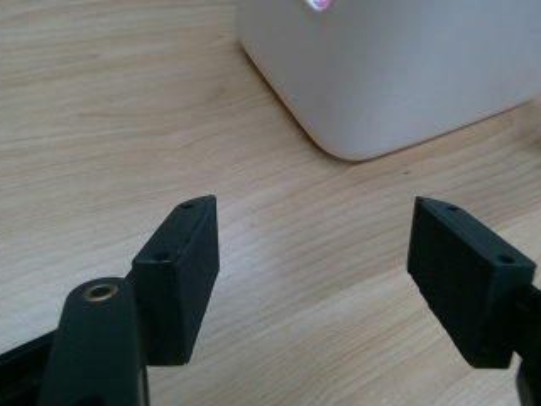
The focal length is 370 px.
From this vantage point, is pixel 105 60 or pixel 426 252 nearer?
pixel 426 252

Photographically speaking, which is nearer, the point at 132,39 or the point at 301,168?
the point at 301,168

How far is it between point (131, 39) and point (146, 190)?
0.144m

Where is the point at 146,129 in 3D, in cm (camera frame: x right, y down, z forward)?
(-8.0, -4.8, 23.9)

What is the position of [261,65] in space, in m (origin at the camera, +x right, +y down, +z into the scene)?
(-0.007, -0.101, 0.268)

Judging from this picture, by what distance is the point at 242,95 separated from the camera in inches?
10.64

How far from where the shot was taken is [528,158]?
11.07 inches

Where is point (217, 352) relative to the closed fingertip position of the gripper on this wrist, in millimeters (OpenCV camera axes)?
(-37, 63, 60)

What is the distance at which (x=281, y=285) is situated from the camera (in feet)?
0.643

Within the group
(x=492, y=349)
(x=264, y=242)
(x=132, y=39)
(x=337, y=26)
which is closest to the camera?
(x=492, y=349)

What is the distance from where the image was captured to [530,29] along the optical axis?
20.0 cm

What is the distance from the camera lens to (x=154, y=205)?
21.0 cm

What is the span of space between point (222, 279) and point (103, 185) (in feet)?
0.291

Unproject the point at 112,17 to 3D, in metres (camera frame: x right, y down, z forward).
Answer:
(-0.128, -0.150, 0.299)

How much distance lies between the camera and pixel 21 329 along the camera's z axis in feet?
0.546

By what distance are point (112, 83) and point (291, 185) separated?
145mm

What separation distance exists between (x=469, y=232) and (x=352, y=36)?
0.422ft

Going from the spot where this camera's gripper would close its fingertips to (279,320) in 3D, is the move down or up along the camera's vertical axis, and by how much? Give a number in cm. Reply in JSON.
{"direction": "down", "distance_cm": 5.2}

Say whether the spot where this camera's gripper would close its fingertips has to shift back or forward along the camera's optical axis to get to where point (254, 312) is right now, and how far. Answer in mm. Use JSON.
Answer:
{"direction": "forward", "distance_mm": 73}

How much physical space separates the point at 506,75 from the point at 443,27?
104 millimetres

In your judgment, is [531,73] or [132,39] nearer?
[531,73]

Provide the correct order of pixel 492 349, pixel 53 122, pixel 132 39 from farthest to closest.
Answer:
pixel 132 39
pixel 53 122
pixel 492 349

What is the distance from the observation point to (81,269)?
7.27 inches

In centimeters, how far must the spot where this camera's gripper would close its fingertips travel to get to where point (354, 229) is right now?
11.5

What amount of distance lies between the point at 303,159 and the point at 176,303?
0.184 meters

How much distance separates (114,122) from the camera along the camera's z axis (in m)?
0.239

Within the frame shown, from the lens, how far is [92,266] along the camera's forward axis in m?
0.186
